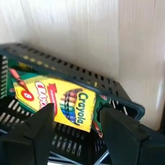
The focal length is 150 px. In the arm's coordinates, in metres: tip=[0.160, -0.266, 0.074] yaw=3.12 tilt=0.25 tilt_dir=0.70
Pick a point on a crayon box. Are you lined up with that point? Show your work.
Crayon box: pixel (52, 98)
Spot straight below the gripper: (83, 69)
Gap right in the picture: about -0.029 m
Gap up in the picture: about -0.022 m
Picture right, in the arm's axes = (cos(yaw), sin(yaw)) = (cos(3.12), sin(3.12)) = (-1.000, 0.022)
Picture up, in the arm's axes = (-sin(yaw), cos(yaw)) = (-0.022, -1.000)
Move = gap right * picture right + gap up * picture up = -0.029 * (-1.000, 0.022) + (-0.022) * (-0.022, -1.000) = (0.029, 0.021) m
New position = tip + move = (0.160, -0.266) + (0.029, 0.021) = (0.189, -0.245) m
Length of the move = sqrt(0.029^2 + 0.021^2) = 0.036 m
Lined up (within 0.02 m)? 0.036 >= 0.02, so no
